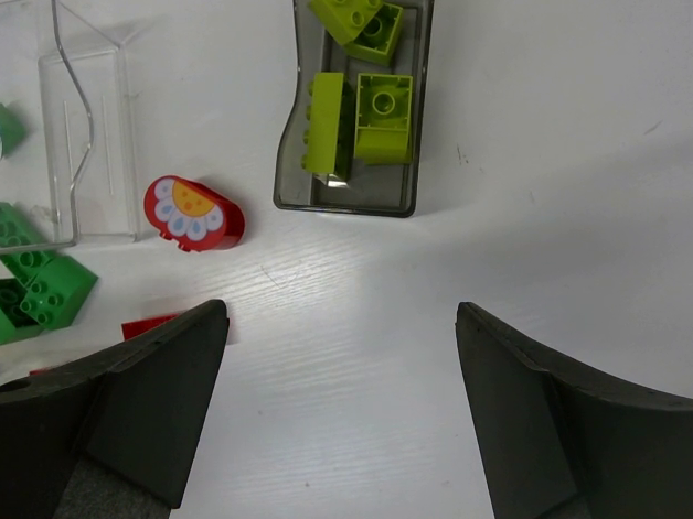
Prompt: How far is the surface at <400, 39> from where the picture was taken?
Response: 29.5 centimeters

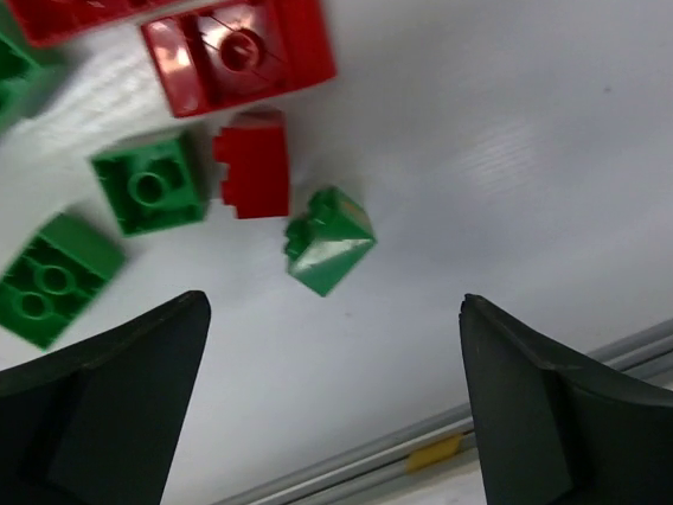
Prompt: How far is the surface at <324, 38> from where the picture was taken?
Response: 15.6 centimeters

